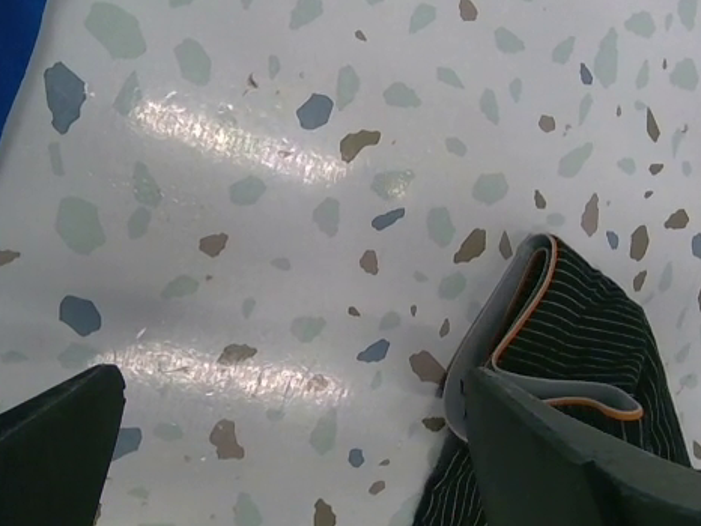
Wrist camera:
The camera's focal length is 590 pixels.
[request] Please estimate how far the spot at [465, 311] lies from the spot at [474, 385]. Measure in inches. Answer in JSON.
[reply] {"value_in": 5.4}
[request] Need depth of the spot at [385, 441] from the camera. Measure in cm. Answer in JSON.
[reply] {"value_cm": 26.5}
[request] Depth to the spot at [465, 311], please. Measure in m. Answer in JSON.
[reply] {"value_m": 0.274}
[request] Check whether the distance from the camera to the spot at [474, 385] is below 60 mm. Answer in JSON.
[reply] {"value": false}
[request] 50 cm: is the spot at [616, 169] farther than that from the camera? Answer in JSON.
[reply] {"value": false}
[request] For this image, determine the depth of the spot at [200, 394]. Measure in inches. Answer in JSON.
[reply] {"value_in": 8.8}
